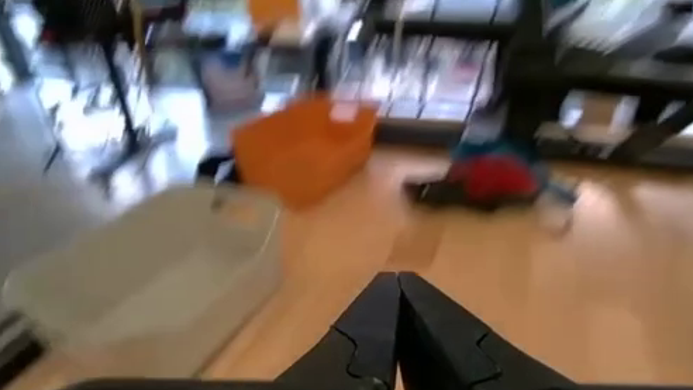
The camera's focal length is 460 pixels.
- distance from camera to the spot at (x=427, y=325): 0.08 m
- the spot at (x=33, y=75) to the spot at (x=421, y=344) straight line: 4.74 m
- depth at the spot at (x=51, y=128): 3.43 m
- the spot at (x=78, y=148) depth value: 3.14 m
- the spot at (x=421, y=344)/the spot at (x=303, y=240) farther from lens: the spot at (x=303, y=240)
